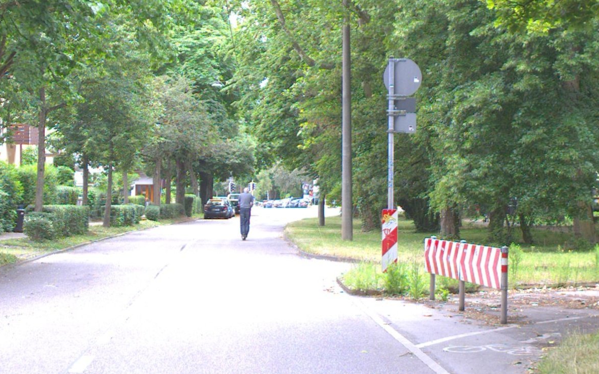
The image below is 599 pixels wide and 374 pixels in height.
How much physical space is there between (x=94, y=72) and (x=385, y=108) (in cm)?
1051

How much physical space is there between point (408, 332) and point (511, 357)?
2.79 metres

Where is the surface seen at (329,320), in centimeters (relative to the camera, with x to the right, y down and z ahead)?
(38, 166, 2180)

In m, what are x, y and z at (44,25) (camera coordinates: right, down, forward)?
(-5.85, -3.70, 39.95)

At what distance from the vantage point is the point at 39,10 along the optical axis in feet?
107

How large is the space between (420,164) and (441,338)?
119 feet

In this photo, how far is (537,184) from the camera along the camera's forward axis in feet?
137

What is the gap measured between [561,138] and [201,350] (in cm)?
2524

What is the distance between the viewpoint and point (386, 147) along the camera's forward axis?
211ft

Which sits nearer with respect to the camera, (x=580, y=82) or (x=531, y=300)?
(x=531, y=300)

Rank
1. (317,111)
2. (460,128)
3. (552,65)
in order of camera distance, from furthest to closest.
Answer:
(317,111)
(460,128)
(552,65)

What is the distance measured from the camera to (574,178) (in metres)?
41.3

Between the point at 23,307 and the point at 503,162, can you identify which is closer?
the point at 23,307

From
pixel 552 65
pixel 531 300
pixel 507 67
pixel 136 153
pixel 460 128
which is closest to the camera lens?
pixel 531 300

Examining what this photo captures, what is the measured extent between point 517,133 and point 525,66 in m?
1.62

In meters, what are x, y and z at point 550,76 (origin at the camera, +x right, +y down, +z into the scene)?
(5.78, -2.52, 40.44)

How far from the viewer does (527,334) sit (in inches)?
794

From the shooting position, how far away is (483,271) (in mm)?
23362

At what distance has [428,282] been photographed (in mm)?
26325

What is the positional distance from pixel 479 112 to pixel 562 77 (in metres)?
2.22

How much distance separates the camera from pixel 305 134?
7956cm

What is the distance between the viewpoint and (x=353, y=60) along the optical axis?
57.1 meters

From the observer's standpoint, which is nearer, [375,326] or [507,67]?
[375,326]
